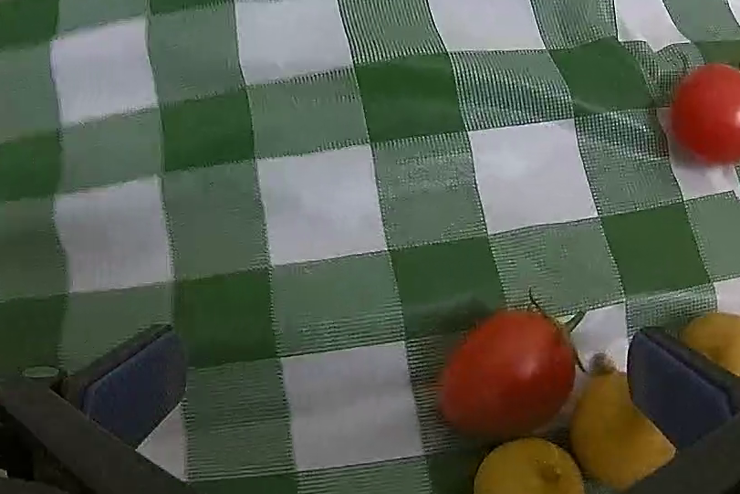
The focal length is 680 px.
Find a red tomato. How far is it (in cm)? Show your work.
Location: (507, 372)
Edge pixels: (473, 439), (546, 314)
Span in the image = √((546 − 473)² + (439 − 314)²) = 145 px
Physical span ≈ 3.5 cm
Depth = focal length × physical span / span in the image = 680 × 3.5 / 145 = 16.4 cm
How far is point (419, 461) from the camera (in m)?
0.16
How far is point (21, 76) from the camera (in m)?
0.20
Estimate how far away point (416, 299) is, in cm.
17.6
